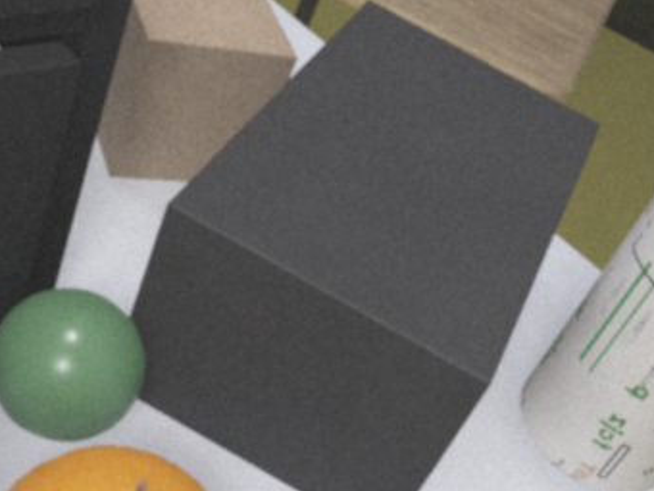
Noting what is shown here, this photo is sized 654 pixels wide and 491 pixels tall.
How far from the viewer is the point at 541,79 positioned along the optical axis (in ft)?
4.45

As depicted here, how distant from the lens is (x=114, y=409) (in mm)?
409

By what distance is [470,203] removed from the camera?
1.545 feet

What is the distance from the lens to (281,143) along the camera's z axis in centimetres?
45.5

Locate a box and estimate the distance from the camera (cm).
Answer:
[189,70], 53.0 cm

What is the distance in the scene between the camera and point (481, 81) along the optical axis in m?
0.55

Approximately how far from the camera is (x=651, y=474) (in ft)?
1.65

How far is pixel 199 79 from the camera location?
0.54 m

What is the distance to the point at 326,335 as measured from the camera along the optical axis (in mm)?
408
